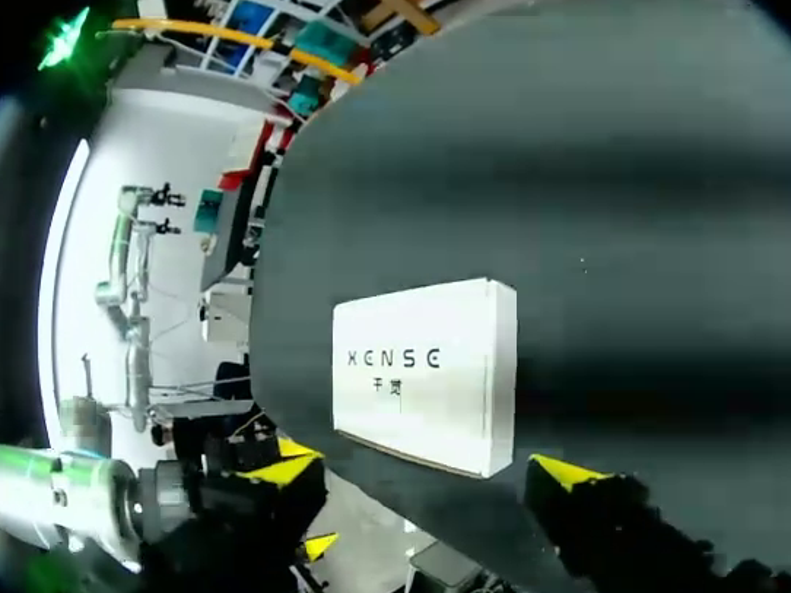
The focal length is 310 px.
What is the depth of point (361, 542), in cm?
163.3
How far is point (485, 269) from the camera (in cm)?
26.0
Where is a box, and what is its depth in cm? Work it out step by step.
Pixel: (429, 371)
Edge pixels: (424, 287), (424, 463)
Apparent span = 463 - 287 = 176 px
True span: about 14.9 cm
Depth = focal length * true span / apparent span = 310 * 14.9 / 176 = 26.2 cm
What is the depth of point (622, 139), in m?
0.165
